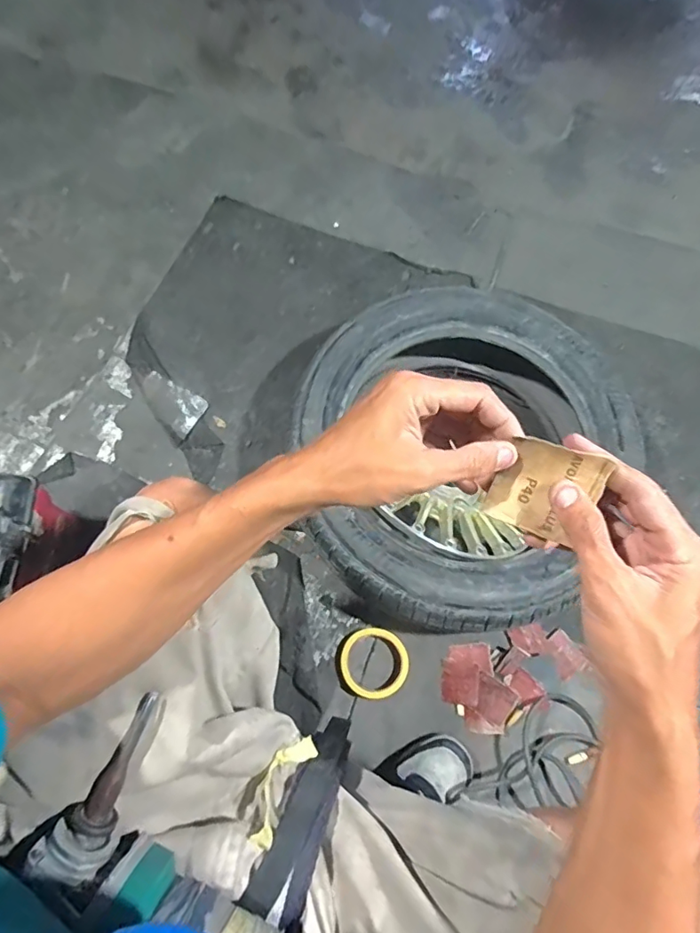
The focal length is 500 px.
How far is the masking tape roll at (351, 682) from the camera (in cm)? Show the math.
Endpoints: (334, 664), (410, 664)
Real size: about 11.0 cm
Size in the image = 410 - 334 = 76 px
Distance = focal length * real size / size in the image = 500 * 11.0 / 76 = 72.4 cm
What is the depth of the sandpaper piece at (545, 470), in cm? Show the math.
Endpoints: (512, 440), (606, 486)
Real size: about 6.5 cm
Size in the image = sqrt((606 - 512)^2 + (486 - 440)^2) = 105 px
Distance = focal length * real size / size in the image = 500 * 6.5 / 105 = 31.0 cm
